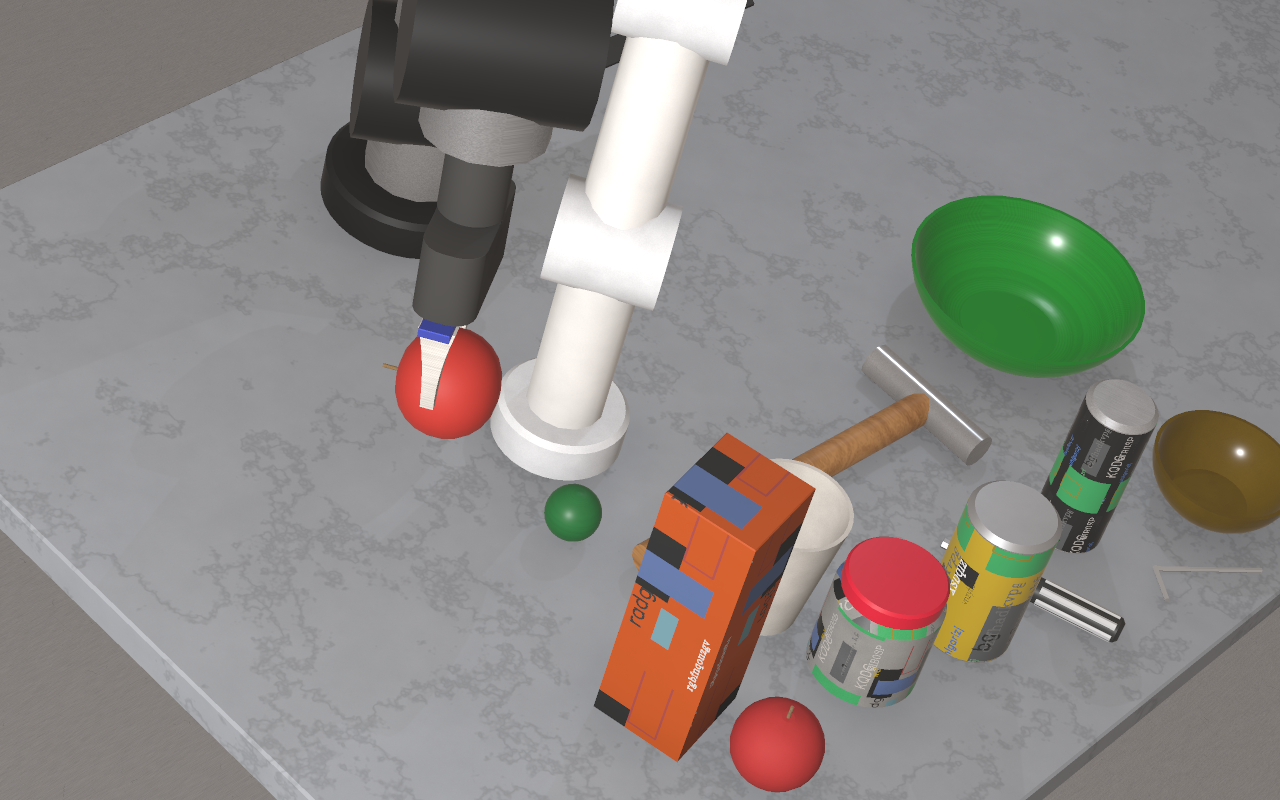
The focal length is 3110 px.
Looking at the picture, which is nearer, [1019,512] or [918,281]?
[1019,512]

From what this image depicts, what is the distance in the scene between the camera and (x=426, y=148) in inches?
89.13

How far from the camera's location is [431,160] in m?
2.273

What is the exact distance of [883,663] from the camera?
6.748 feet

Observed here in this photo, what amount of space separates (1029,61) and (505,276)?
58.1cm

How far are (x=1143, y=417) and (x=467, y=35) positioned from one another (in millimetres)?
634

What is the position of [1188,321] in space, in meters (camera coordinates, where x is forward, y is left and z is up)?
(2.456, -0.433, 0.062)

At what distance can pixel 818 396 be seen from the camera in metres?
2.301

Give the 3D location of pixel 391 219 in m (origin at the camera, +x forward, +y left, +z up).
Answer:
(2.282, 0.182, 0.132)

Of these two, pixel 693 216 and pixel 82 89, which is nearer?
pixel 693 216

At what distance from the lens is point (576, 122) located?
1.813 meters

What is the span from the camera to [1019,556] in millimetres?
2065

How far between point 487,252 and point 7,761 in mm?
1308

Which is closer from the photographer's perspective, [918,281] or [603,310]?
[603,310]

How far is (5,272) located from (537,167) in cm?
43.4

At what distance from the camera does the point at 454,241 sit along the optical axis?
1870 millimetres

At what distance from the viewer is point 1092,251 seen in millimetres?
2421

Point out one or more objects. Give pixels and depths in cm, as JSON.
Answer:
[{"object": "jar", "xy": [878, 622], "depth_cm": 203.6}, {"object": "screwdriver", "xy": [1074, 608], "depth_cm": 218.0}]
